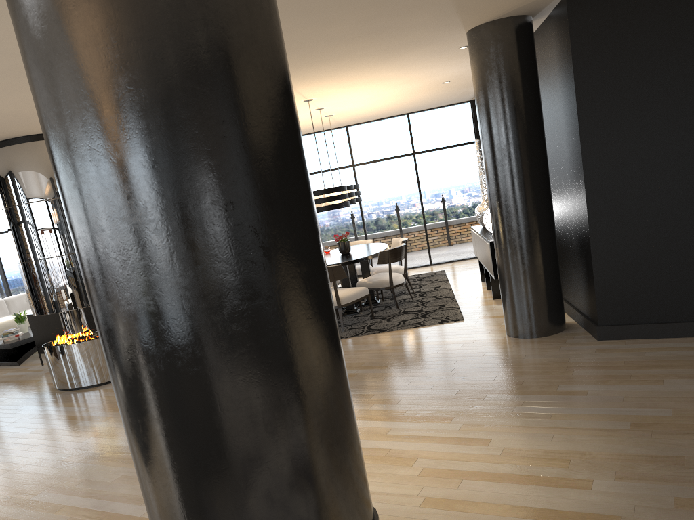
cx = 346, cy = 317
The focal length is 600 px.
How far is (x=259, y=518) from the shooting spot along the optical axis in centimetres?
218

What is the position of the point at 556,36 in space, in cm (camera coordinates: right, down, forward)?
(173, -231, 494)

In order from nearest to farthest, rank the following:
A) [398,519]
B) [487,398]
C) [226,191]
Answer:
[226,191] < [398,519] < [487,398]

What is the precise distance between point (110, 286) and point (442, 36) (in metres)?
4.21

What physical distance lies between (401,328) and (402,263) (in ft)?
15.0

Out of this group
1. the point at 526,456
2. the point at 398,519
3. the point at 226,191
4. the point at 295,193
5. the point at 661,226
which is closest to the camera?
the point at 226,191

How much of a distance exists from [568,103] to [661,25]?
833 mm

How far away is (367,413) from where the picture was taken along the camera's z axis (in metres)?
4.39

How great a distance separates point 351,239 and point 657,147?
701 centimetres

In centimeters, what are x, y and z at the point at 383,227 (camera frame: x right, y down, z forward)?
(67, -165, 1102)

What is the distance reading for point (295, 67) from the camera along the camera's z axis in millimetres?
5289

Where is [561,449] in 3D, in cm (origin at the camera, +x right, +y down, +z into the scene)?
(119, 74, 332)

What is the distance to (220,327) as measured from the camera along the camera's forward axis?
2.03 m

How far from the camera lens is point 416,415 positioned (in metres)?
4.18

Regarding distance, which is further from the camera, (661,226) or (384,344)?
(384,344)

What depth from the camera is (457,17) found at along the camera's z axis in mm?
4605

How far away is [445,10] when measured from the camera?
14.3 ft

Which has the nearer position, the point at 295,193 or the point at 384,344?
the point at 295,193

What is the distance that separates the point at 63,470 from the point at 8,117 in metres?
3.06

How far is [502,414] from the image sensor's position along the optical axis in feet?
12.9

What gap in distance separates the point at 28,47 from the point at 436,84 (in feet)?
21.8

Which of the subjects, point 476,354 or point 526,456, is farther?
point 476,354

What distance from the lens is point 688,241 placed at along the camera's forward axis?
15.0 ft
